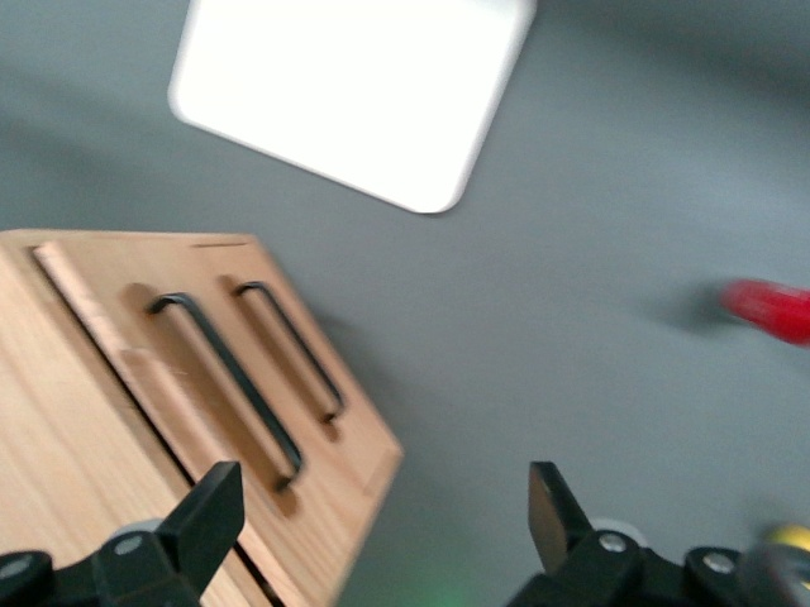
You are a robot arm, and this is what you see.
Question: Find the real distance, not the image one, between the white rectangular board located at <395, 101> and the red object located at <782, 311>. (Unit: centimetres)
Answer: Just about 44.5 cm.

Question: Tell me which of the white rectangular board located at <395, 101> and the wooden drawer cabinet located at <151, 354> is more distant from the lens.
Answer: The white rectangular board is farther.

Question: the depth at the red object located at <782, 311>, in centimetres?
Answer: Roughly 41.6 cm from the viewpoint.

